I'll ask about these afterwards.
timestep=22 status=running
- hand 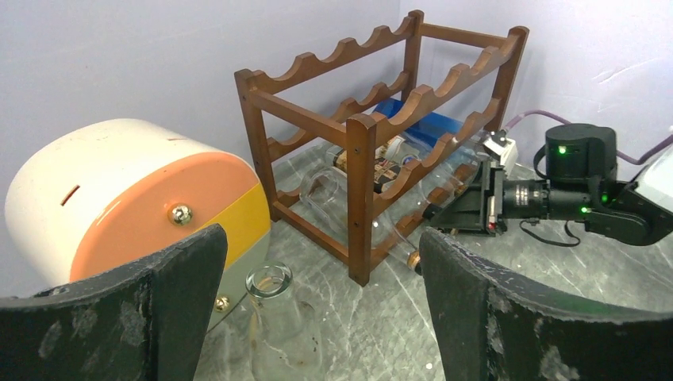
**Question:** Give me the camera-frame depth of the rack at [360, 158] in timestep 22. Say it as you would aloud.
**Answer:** Fourteen inches

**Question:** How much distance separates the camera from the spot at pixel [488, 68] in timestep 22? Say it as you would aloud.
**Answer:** Twenty inches

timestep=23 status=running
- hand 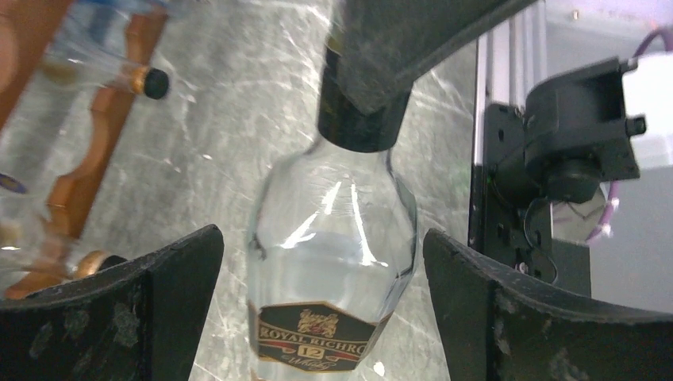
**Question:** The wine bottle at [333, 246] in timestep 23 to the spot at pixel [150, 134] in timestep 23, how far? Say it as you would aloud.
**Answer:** Thirteen inches

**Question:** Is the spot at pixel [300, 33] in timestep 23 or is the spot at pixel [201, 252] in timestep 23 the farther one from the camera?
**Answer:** The spot at pixel [300, 33] in timestep 23

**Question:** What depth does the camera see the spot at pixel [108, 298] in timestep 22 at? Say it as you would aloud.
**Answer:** Three inches

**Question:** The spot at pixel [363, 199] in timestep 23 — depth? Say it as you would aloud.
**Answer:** Five inches

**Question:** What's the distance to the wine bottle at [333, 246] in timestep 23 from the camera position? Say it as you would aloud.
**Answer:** Five inches

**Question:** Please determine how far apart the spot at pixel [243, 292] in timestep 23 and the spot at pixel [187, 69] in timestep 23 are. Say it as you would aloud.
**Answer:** Ten inches

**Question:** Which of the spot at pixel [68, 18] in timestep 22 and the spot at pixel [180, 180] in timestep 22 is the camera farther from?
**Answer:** The spot at pixel [68, 18] in timestep 22

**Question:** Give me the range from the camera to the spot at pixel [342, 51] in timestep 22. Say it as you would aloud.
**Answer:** Twenty-two inches

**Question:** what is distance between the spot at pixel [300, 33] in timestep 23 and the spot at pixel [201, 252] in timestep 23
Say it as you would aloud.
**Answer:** Fourteen inches

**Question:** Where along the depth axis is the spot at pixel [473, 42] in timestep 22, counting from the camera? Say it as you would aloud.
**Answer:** Twenty-five inches

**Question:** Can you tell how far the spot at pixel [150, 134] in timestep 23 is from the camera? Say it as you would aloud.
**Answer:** Fourteen inches

